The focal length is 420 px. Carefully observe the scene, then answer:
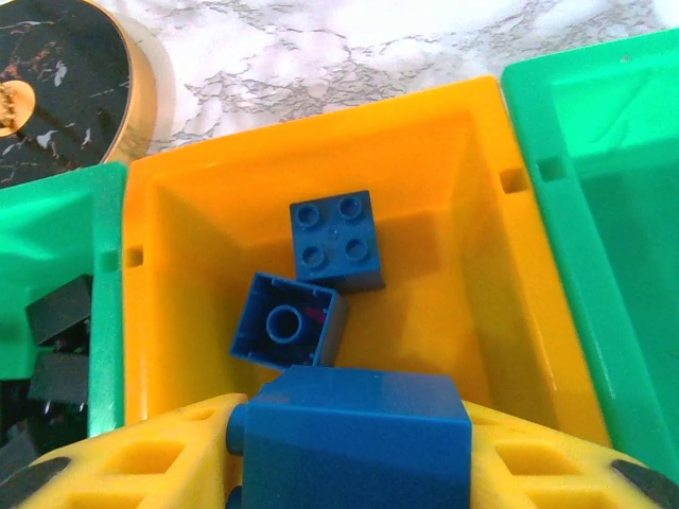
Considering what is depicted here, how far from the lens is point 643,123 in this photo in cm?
14.1

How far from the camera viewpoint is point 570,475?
6.2 cm

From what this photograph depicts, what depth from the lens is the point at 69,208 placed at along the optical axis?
142mm

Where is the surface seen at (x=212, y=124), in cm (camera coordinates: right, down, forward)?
(-6.9, -7.3, 22.7)

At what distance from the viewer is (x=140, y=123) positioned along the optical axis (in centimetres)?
22.4

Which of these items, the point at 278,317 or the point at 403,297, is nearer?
the point at 278,317

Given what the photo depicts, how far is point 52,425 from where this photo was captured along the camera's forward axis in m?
0.15

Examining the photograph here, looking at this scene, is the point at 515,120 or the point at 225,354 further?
the point at 225,354

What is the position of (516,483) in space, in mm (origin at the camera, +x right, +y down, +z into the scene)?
(25, 32, 58)

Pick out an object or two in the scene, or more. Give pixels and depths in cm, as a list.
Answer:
- orange bin [467, 211]: 15.1 cm
- smooth blue block [355, 420]: 6.7 cm

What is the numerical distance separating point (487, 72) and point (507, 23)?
0.100 ft

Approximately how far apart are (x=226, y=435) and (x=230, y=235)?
0.11 metres

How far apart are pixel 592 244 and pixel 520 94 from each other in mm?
46

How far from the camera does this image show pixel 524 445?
0.07 metres

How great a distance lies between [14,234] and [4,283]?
0.189 ft

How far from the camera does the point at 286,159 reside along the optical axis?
133mm

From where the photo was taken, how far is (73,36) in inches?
9.18

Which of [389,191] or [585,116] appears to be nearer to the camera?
[585,116]
